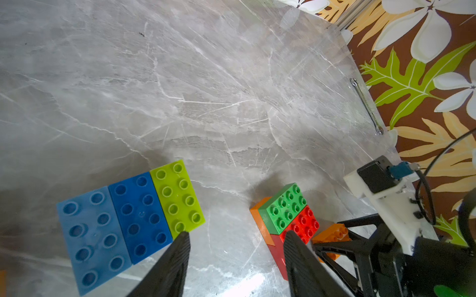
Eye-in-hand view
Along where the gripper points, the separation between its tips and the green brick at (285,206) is 9 cm.
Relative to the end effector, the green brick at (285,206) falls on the right.
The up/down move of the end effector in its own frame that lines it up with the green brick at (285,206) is 7 cm down.
